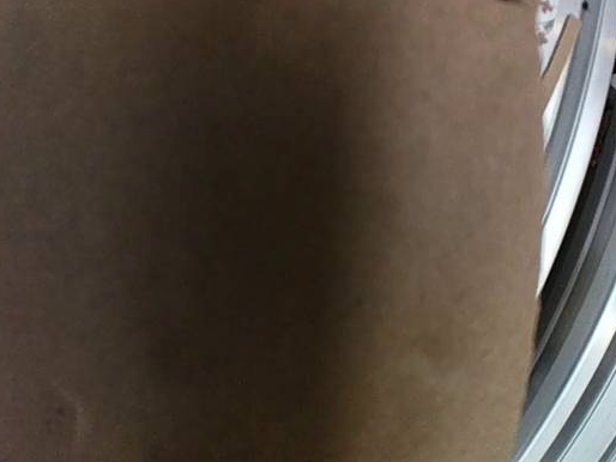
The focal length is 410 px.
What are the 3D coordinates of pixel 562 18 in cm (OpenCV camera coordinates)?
(8.1, -6.6, 9.9)

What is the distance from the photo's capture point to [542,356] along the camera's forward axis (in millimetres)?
113

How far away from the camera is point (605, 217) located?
10.4 cm

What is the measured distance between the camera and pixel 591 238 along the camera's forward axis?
0.108m

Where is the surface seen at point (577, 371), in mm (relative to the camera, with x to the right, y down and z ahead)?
(80, 44, 100)

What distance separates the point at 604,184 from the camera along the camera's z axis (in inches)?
4.21

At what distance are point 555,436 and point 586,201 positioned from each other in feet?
0.251

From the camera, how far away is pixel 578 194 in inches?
4.29

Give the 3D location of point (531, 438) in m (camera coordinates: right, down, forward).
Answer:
(0.069, 0.066, 0.104)

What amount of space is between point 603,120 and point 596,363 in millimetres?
79

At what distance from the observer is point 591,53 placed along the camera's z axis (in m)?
0.102

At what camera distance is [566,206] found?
0.110 metres

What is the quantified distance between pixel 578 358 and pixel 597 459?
5.0cm

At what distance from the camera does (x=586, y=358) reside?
0.099 metres

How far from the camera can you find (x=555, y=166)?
0.109 metres
